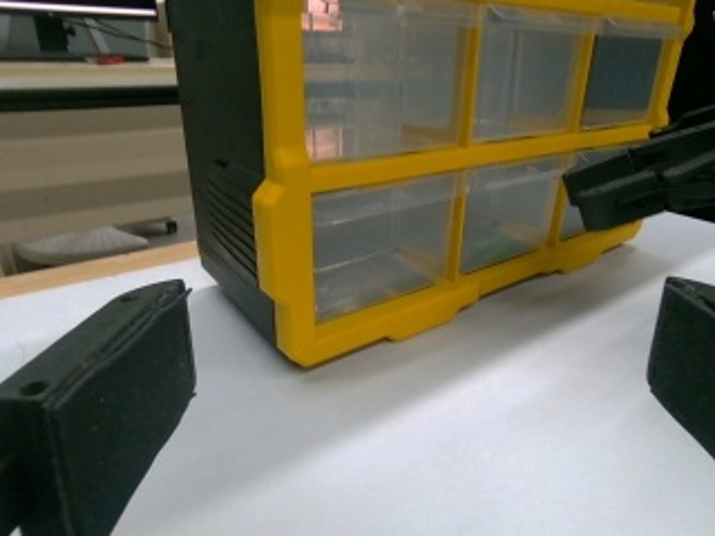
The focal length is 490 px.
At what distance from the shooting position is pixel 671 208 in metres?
0.259

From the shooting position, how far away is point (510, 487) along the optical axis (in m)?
0.214

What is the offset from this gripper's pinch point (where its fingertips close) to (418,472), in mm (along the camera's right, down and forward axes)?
(16, 86, 108)

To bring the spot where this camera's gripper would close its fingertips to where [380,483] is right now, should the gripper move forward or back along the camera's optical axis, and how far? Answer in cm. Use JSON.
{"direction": "forward", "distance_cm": 10.3}

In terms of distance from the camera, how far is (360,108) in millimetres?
257

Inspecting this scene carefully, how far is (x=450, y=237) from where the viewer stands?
334mm

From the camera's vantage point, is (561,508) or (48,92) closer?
(561,508)

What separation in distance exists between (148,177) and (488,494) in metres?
1.332

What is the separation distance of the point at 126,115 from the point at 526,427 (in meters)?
1.295

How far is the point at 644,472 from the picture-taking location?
0.221 m

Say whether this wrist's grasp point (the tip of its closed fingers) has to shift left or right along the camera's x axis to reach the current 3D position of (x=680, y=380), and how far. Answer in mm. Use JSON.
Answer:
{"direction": "right", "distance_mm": 50}

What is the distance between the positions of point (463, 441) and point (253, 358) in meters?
0.136

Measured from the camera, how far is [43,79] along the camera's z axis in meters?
0.941

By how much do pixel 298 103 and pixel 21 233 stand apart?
127.1 centimetres

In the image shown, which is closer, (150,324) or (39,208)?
(150,324)

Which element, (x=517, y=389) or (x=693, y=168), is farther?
(x=517, y=389)

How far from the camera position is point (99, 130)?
4.014 feet

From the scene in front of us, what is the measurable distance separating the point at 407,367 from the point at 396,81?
16.5 cm

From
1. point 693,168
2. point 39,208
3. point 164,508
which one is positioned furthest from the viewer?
point 39,208

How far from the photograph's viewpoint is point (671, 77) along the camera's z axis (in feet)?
1.381

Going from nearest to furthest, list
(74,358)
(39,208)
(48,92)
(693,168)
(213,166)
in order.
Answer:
(74,358) → (693,168) → (213,166) → (48,92) → (39,208)

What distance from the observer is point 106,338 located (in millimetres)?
70

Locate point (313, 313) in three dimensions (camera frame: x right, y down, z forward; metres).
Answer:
(-0.024, 0.025, 0.270)

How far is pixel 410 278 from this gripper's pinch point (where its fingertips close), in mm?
216

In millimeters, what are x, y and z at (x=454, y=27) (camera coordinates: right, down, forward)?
(55, -137, 274)

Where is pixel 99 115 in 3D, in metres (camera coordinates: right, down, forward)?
(-0.641, -0.380, 1.212)

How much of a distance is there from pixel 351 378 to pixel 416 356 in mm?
46
